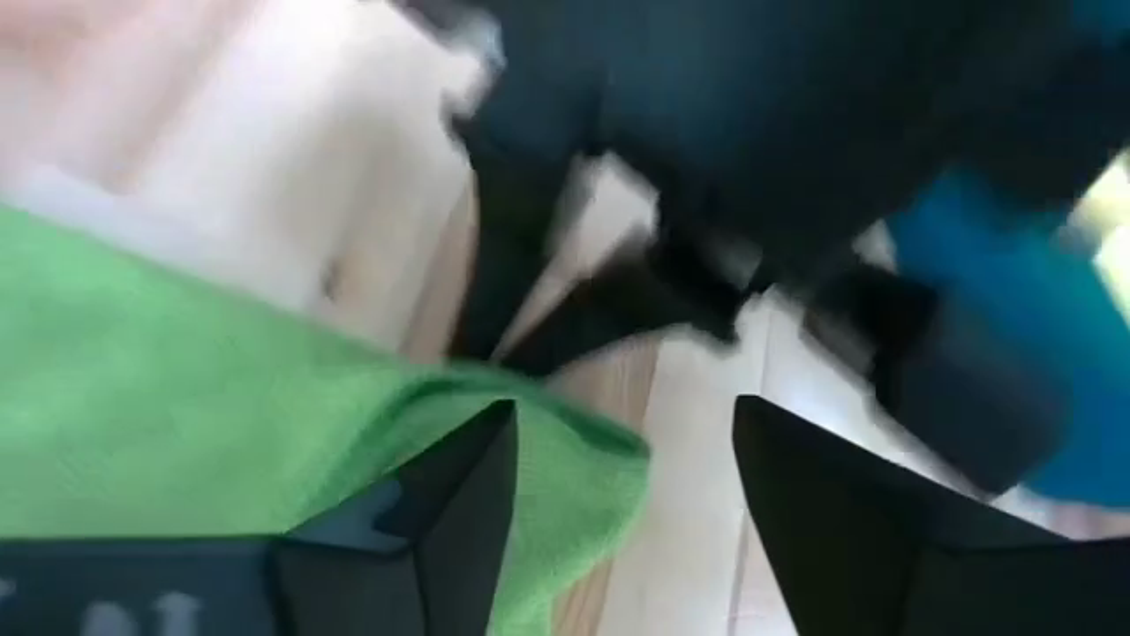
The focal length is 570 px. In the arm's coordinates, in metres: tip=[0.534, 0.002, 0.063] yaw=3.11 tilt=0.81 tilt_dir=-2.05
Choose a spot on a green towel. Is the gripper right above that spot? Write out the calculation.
Green towel: at (202, 417)
Where the gripper would land: (542, 452)
Gap right in the picture ≈ -0.078 m
Gap up in the picture ≈ 0.005 m
Picture right, in the arm's axes = (cos(yaw), sin(yaw)) = (cos(3.11), sin(3.11)) = (-1.000, 0.032)
Picture up, in the arm's axes = (-sin(yaw), cos(yaw)) = (-0.032, -1.000)
Move = gap right * picture right + gap up * picture up = -0.078 * (-1.000, 0.032) + 0.005 * (-0.032, -1.000) = (0.078, -0.007) m
Goal = tip + move = (0.534, 0.002) + (0.078, -0.007) = (0.612, -0.005) m
Distance to move = sqrt(0.078^2 + (-0.007)^2) = 0.078 m
Lined up (within 0.02 m)? 0.078 >= 0.02, so no
